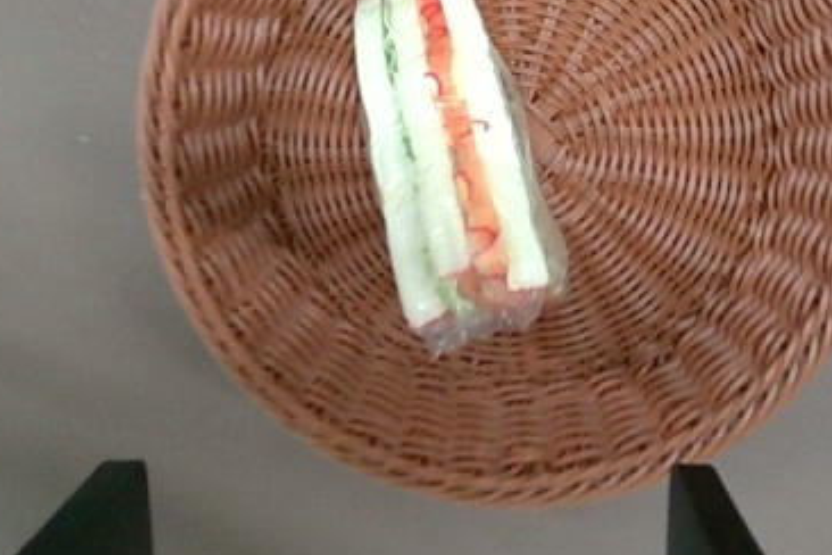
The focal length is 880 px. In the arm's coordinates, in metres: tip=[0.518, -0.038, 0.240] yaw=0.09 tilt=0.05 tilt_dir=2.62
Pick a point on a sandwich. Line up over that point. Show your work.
Sandwich: at (448, 174)
Going straight down, the gripper lands at: (452, 315)
Offset right in the picture ≈ -0.002 m
Offset up in the picture ≈ 0.041 m
Picture right, in the arm's axes = (cos(yaw), sin(yaw)) = (cos(0.09), sin(0.09)) = (0.996, 0.090)
Picture up, in the arm's axes = (-sin(yaw), cos(yaw)) = (-0.090, 0.996)
Move = offset right × picture right + offset up × picture up = -0.002 × (0.996, 0.090) + 0.041 × (-0.090, 0.996) = (-0.006, 0.041) m
Target = tip + move = (0.518, -0.038) + (-0.006, 0.041) = (0.512, 0.003) m
Distance to move = √((-0.006)² + 0.041²) = 0.041 m
Lined up to begin with (within 0.02 m)? 0.041 ≥ 0.02, so no
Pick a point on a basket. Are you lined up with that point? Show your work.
Basket: at (746, 92)
Going straight down, the gripper lands at: (452, 315)
Offset right in the picture ≈ 0.117 m
Offset up in the picture ≈ 0.065 m
Picture right, in the arm's axes = (cos(yaw), sin(yaw)) = (cos(0.09), sin(0.09)) = (0.996, 0.090)
Picture up, in the arm's axes = (-sin(yaw), cos(yaw)) = (-0.090, 0.996)
Move = offset right × picture right + offset up × picture up = 0.117 × (0.996, 0.090) + 0.065 × (-0.090, 0.996) = (0.111, 0.075) m
Target = tip + move = (0.518, -0.038) + (0.111, 0.075) = (0.629, 0.037) m
Distance to move = √(0.111² + 0.075²) = 0.134 m
Lined up (within 0.02 m)? 0.134 ≥ 0.02, so no
